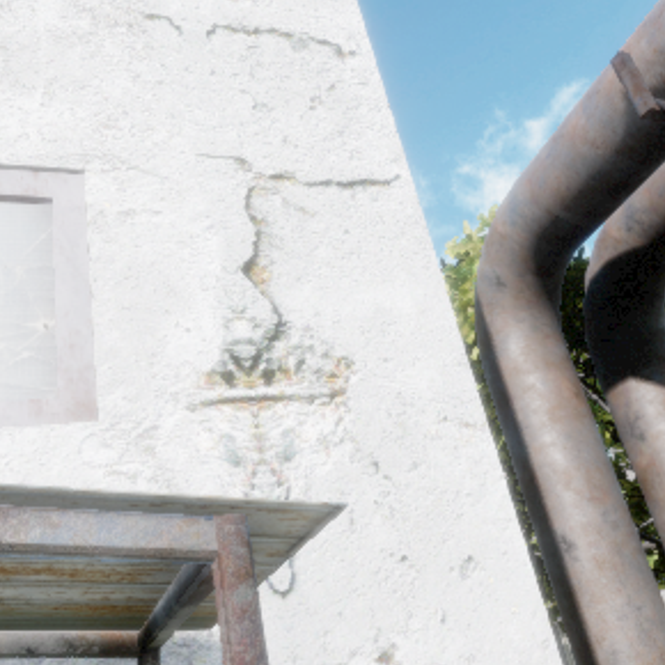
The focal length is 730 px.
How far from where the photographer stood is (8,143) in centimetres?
362

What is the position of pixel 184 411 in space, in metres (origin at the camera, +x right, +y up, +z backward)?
(-0.63, -0.34, -3.23)

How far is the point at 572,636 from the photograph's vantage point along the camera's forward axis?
4.11 metres

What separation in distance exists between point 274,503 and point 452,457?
2.21 meters

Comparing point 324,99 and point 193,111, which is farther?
point 324,99

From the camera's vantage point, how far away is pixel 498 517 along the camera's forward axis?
3.46 m

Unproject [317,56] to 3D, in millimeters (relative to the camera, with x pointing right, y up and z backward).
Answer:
(-81, 1774, -4671)

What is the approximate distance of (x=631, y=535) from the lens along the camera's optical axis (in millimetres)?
4169

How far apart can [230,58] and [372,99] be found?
2.99 feet

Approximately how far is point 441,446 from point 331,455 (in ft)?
1.88

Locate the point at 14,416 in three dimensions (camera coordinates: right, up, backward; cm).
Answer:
(-126, -33, -304)

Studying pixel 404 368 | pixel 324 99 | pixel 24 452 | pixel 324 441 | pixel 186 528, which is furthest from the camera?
pixel 324 99

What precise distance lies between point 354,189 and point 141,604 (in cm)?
263

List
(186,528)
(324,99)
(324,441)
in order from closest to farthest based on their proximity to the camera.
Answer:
(186,528) → (324,441) → (324,99)

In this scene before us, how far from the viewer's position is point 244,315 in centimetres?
356

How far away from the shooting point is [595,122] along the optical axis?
3.83 metres

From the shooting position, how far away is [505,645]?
316 cm

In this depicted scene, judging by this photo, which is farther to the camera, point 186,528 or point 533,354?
point 533,354

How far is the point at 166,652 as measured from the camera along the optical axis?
2760mm

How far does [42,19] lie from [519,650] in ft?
13.1

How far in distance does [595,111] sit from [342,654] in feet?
9.68

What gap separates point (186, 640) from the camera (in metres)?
2.80

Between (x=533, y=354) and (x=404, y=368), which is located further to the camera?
(x=533, y=354)
